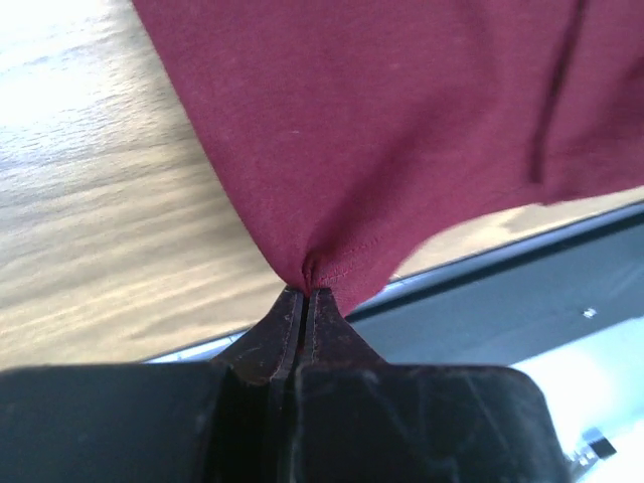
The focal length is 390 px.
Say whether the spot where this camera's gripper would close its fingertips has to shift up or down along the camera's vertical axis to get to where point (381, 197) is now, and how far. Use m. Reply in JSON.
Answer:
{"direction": "up", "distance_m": 0.036}

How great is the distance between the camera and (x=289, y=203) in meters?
0.147

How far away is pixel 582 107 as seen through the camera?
16.3 centimetres

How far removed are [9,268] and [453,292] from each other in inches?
8.24

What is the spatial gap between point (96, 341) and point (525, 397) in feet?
0.593

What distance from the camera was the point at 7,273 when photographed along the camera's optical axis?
0.444 feet

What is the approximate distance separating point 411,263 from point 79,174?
0.148m

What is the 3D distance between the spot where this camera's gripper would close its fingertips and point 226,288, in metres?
0.044

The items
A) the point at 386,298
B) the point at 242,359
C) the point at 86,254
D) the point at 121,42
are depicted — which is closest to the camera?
the point at 242,359

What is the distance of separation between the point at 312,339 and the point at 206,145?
73 mm

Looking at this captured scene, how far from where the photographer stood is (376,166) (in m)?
0.150

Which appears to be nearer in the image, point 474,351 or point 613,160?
point 613,160

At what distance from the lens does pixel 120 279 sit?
152mm

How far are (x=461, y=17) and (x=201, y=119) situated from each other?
0.290ft

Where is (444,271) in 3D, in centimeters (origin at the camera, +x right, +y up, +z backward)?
(6.7, -1.3, -22.0)

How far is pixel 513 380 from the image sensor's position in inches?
1.31

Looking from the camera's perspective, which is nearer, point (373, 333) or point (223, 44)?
point (223, 44)

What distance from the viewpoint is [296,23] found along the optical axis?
0.367 ft

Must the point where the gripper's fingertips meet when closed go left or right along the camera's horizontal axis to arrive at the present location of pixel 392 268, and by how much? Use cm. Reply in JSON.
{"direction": "right", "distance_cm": 3.8}

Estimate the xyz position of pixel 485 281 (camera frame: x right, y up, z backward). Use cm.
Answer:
(9.6, -2.0, -23.4)

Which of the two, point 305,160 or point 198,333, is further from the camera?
point 198,333

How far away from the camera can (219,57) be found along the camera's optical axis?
0.111 meters

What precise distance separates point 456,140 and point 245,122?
0.079m

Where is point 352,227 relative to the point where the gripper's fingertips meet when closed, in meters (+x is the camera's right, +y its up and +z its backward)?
(0.017, 0.024, -0.009)

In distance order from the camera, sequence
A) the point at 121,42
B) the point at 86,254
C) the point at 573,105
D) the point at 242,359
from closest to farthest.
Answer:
the point at 242,359, the point at 121,42, the point at 86,254, the point at 573,105

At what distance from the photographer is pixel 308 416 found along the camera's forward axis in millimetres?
32

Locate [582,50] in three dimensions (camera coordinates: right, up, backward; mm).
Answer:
(96, 73, -146)
